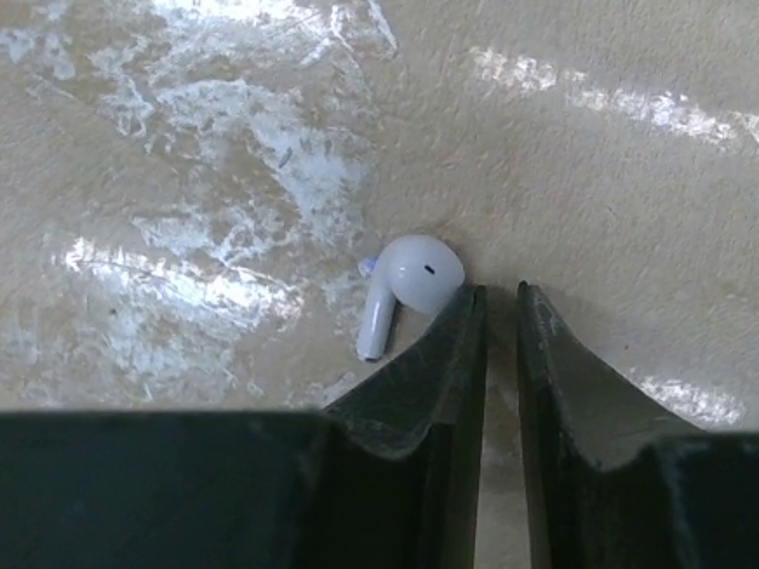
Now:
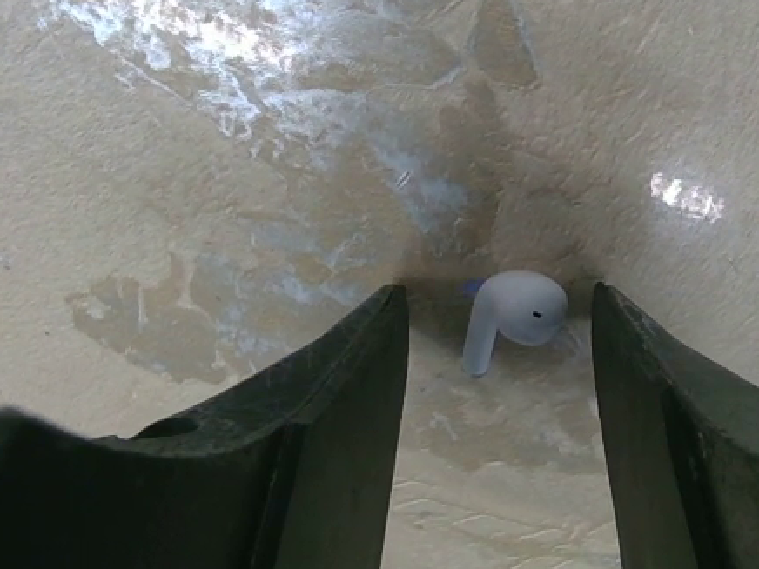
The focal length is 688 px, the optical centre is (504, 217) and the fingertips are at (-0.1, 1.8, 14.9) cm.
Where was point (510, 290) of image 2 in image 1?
[399, 255]
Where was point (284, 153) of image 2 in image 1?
[176, 146]
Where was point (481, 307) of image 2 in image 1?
[373, 284]
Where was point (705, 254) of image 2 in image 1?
[583, 203]
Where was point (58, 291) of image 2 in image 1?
out of view
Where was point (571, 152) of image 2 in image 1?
[435, 113]
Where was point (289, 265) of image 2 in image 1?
[183, 263]
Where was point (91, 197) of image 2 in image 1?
out of view
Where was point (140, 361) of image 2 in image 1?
[32, 397]
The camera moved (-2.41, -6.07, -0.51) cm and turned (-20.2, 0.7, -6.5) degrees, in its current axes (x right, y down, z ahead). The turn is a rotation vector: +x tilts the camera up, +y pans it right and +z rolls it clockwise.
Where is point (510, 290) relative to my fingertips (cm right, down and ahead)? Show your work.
Match in image 1: (399, 255)
Lens distortion: small
Without the rotation = (399, 255) rotated by (20.2, -0.7, 6.5) degrees = (396, -7)
Parallax in y = -7 - 290 = -297 px
Pixels from centre = -7 - 217 = -224 px
Depth = (focal length × move down - pixels from centre × move ahead) / parallax = (688 × (-6.07) - (-224) × (-0.51)) / (-297) = (-4176.16 - 114.24) / (-297) = -4290.4 / (-297) = 14.4 cm
Right of the camera = (x - centre x) × depth / focal length = (510 - 504) × 14.4 / 688 = 0.1 cm
Down from the camera = (y - centre y) × depth / focal length = (290 - 217) × 14.4 / 688 = 1.5 cm
From the fingertips = (right, down, depth) - fingertips = (0.1, 1.5, 14.4) - (-0.1, 1.8, 14.9) = (0.2, -0.3, -0.5) cm
If I closed now, would that point be between the fingertips? yes
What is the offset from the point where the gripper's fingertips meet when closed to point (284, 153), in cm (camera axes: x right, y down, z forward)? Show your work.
Match in image 1: (176, 146)
Lens distortion: small
Without the rotation = (176, 146) rotated by (20.2, -0.7, 6.5) degrees = (152, -165)
Parallax in y = -165 - 153 = -318 px
Pixels from centre = -165 - 217 = -382 px
Depth = (focal length × move down - pixels from centre × move ahead) / parallax = (688 × (-6.07) - (-382) × (-0.51)) / (-318) = (-4176.16 - 194.82) / (-318) = -4370.98 / (-318) = 13.7 cm
Right of the camera = (x - centre x) × depth / focal length = (284 - 504) × 13.7 / 688 = -4.4 cm
Down from the camera = (y - centre y) × depth / focal length = (153 - 217) × 13.7 / 688 = -1.3 cm
From the fingertips = (right, down, depth) - fingertips = (-4.4, -1.3, 13.7) - (-0.1, 1.8, 14.9) = (-4.3, -3.1, -1.2) cm
If I closed now, would that point be between the fingertips? no
